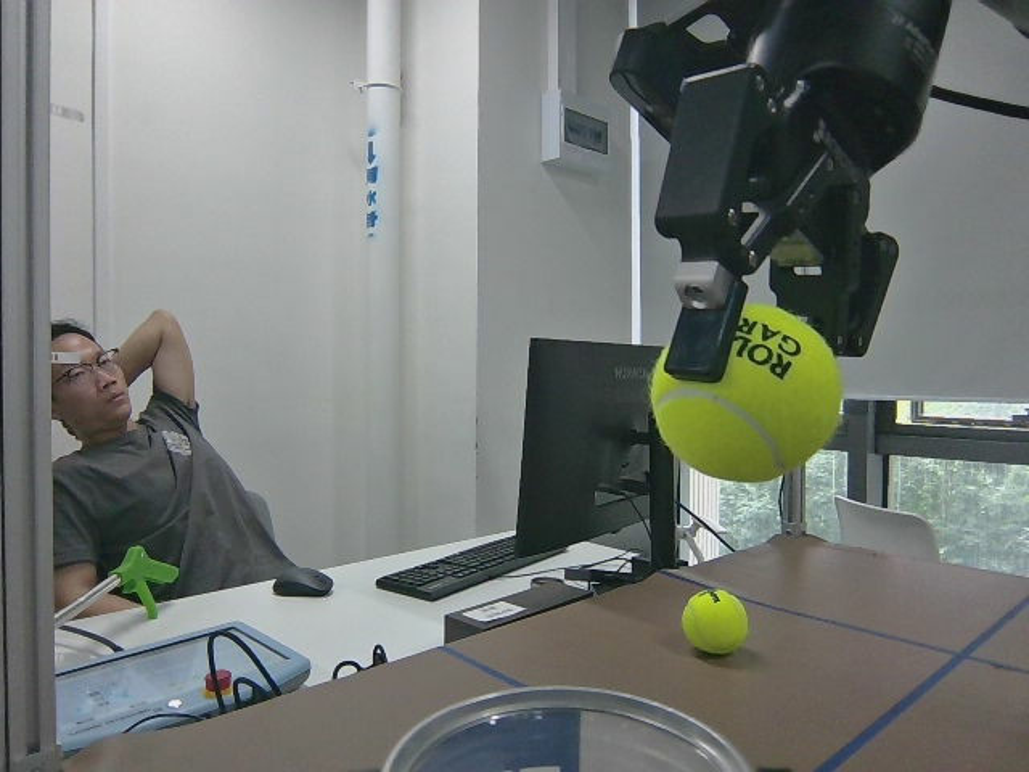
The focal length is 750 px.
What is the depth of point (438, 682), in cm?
72.6
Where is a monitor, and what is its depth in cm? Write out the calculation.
Position in the image: (598, 467)
Edges: (597, 536), (610, 343)
Span in pixels = √((610 - 597)² + (536 - 343)²) = 193 px
True span ≈ 31.5 cm
Depth = focal length · true span / span in pixels = 750 · 31.5 / 193 = 122.4 cm
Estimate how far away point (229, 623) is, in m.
1.080
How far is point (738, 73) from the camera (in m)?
0.247
